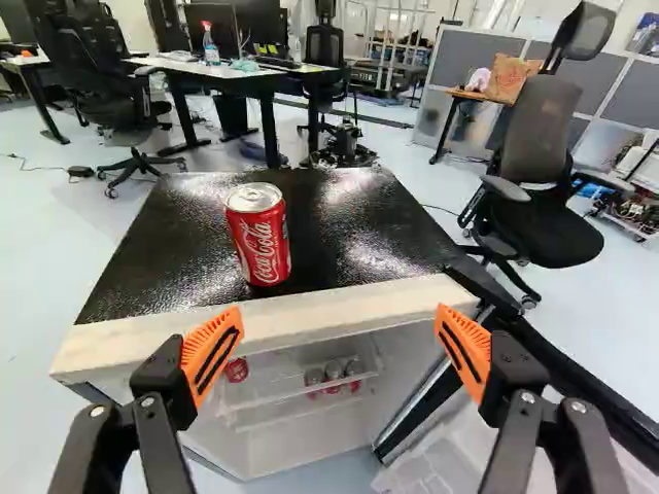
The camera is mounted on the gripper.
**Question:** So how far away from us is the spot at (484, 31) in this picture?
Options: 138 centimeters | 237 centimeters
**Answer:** 237 centimeters

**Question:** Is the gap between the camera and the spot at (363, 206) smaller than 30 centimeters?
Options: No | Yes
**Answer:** No

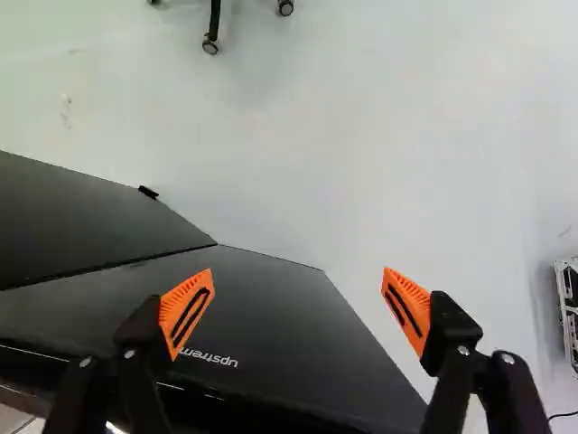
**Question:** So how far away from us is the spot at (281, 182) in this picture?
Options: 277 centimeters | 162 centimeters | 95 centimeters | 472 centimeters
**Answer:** 95 centimeters

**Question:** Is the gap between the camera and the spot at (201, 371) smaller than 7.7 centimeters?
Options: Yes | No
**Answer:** No

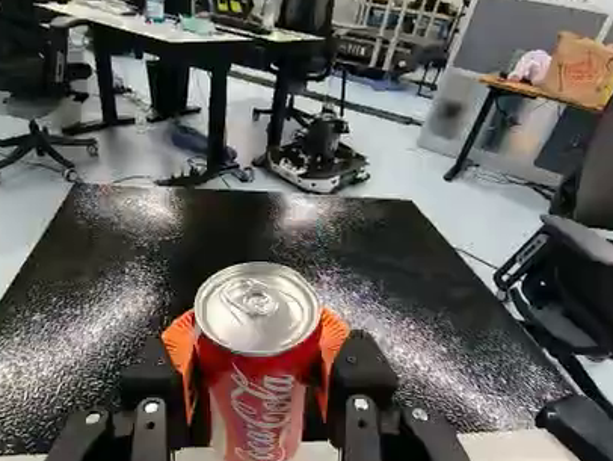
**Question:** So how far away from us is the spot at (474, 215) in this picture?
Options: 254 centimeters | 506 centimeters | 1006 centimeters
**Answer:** 254 centimeters

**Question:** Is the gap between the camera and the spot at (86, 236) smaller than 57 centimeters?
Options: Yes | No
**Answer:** Yes

